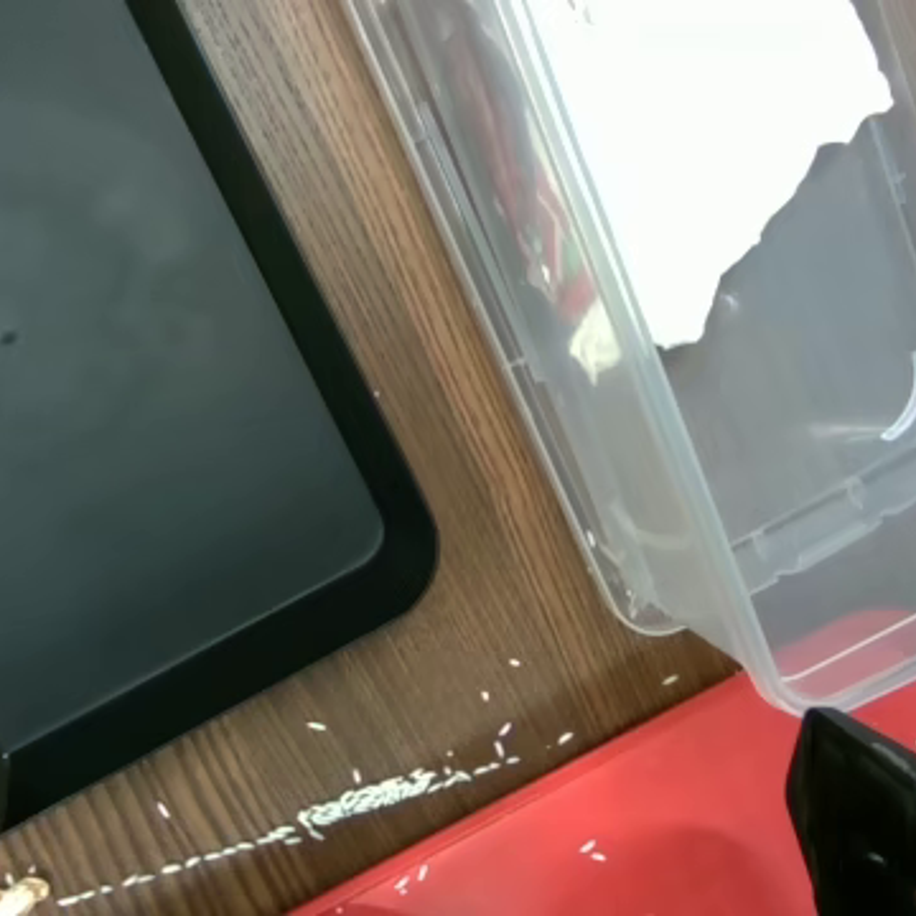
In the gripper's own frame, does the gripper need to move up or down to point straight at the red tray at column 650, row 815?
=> down
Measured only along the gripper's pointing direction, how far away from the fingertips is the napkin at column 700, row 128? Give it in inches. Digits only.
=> 9.7
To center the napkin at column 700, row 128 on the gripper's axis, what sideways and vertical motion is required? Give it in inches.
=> 4.3 right and 1.9 up
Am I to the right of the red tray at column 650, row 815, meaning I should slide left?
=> No.
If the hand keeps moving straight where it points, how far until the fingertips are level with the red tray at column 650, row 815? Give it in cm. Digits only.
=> 16.0
